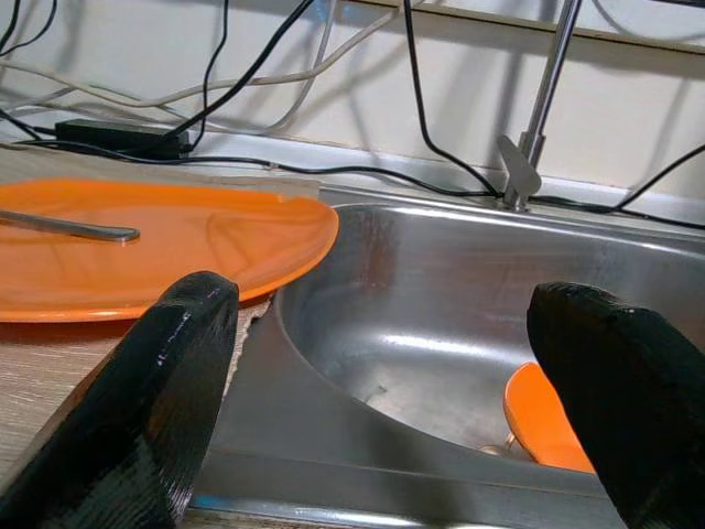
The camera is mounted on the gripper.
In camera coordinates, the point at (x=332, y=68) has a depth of 529 mm.
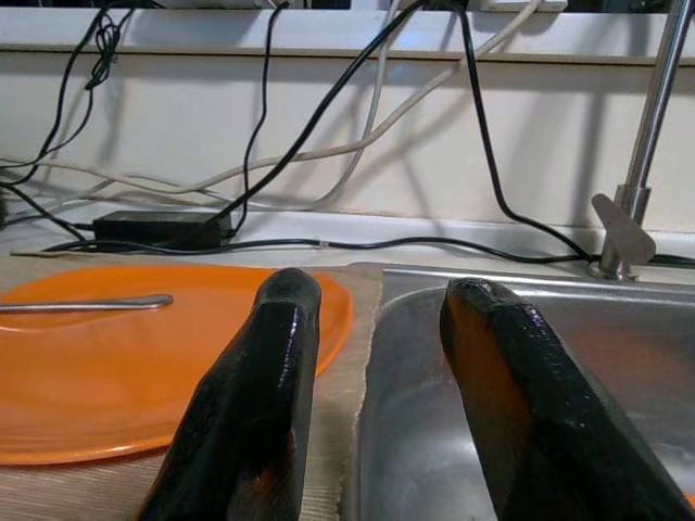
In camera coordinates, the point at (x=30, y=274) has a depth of 350 mm.
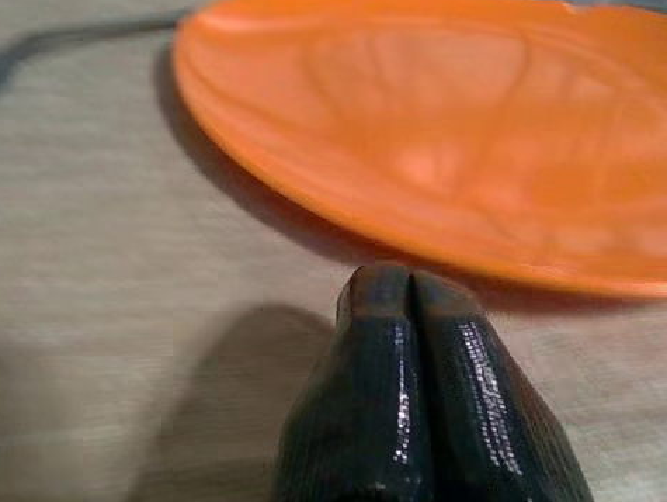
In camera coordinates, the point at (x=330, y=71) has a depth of 217 mm.
